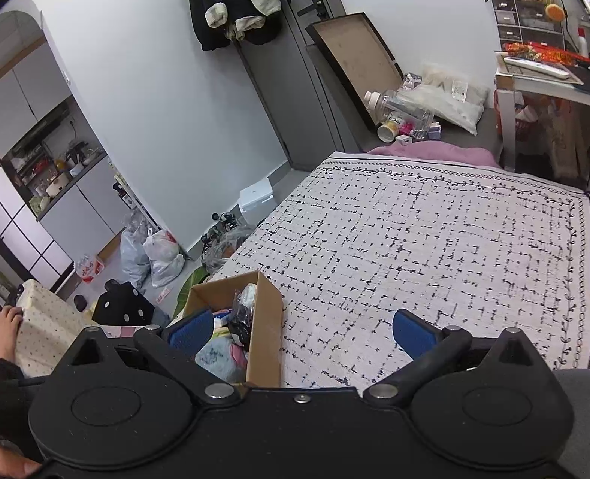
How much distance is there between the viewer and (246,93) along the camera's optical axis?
59.79 inches

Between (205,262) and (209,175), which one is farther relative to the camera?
(209,175)

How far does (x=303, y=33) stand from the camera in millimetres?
1058

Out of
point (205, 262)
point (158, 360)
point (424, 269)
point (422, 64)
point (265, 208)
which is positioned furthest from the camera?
point (265, 208)

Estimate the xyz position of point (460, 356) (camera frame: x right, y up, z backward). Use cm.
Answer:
(5.2, -3.7, -7.1)

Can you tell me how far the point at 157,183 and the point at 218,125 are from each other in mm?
478

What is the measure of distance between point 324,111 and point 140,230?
4.114 feet

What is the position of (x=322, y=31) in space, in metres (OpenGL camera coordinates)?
(0.083, 0.659, -0.705)

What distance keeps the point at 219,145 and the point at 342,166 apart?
3.345 ft

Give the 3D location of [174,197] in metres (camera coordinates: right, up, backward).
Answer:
(-0.657, 0.232, -1.422)

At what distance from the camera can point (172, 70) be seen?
46.80 inches

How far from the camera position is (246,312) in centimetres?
44.7

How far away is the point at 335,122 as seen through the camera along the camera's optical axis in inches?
54.21

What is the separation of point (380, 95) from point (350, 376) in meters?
0.78

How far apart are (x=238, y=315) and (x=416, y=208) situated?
397 millimetres

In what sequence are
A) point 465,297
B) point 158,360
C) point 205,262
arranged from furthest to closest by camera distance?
point 205,262 > point 465,297 > point 158,360

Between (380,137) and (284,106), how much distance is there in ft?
2.88

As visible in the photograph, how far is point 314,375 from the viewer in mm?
376

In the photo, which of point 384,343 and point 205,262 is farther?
point 205,262

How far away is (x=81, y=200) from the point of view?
6.250 ft

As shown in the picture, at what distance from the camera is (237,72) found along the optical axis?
1.44 meters

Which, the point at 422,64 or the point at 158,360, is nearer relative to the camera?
the point at 158,360

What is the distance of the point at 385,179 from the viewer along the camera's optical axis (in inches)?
24.64
